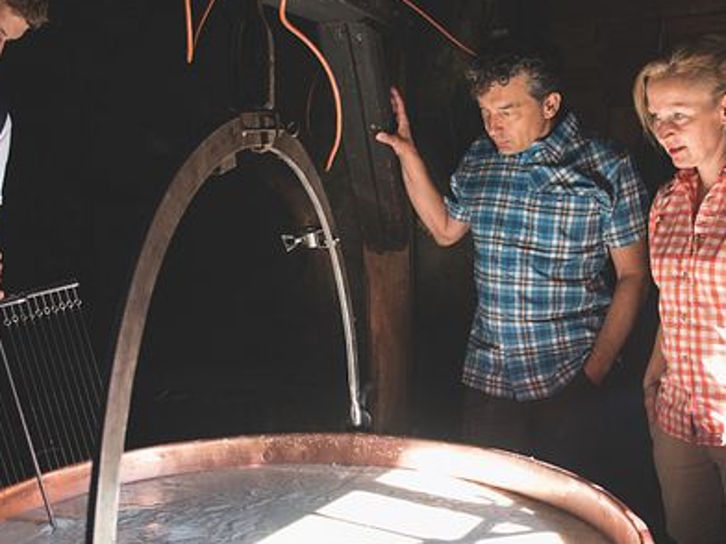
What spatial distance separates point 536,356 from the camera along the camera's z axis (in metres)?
3.20

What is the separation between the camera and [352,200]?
406cm

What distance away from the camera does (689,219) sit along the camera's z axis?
8.50 feet

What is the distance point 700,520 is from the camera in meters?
2.72

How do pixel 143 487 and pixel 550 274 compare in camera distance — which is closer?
pixel 143 487

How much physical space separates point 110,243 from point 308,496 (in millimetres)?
3023

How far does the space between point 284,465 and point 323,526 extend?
49cm

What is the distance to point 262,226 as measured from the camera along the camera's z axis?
4672 millimetres

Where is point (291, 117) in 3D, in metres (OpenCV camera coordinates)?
(-0.33, -0.72, 4.18)

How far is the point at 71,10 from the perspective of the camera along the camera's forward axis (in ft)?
15.6

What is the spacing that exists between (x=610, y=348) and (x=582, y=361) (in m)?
0.12

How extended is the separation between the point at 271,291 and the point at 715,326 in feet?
8.56

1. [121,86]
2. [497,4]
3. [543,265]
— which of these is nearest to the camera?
[543,265]

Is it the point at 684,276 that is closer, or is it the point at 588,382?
the point at 684,276

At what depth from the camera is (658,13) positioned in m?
3.82

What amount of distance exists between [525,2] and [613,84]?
565mm

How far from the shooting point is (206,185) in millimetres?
4749

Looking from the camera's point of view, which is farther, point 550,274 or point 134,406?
point 134,406

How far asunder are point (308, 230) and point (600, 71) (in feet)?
7.29

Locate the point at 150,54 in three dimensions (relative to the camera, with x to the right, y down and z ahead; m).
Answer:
(-1.11, -1.13, 4.69)

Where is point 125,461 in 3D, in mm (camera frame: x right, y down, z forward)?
(-699, 559, 2550)

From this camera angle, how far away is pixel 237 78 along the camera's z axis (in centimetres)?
178

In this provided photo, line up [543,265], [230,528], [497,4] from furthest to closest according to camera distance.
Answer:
[497,4], [543,265], [230,528]
